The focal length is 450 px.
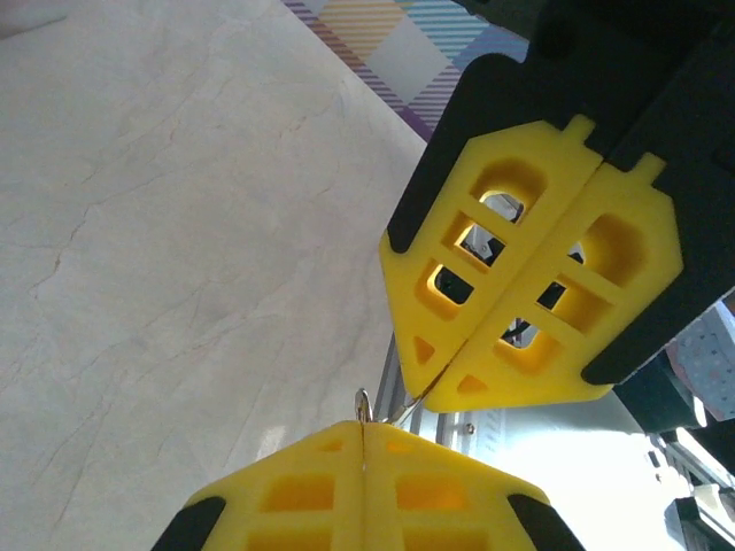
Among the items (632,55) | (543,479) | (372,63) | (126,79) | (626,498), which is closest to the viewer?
(632,55)

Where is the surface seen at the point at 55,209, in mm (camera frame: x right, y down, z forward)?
(-182, -40, 267)

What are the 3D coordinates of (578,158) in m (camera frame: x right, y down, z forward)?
(0.033, -0.018, 0.068)

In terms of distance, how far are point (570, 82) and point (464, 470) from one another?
61 mm

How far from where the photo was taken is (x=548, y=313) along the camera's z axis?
0.259 feet

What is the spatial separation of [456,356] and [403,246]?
0.024 metres

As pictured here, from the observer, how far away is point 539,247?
75mm

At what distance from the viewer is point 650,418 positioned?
2.081 ft

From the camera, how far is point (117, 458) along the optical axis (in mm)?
232

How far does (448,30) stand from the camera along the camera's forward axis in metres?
0.592

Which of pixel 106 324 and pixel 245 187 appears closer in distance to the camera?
pixel 106 324

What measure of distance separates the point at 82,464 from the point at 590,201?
0.254m

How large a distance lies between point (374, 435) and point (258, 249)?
11.31 inches

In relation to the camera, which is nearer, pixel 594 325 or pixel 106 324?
pixel 594 325

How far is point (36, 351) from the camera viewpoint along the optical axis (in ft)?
0.752

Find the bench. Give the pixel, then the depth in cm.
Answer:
(172, 231), 31.2 cm

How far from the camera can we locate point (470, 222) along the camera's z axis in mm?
83

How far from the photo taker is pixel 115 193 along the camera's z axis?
296 millimetres
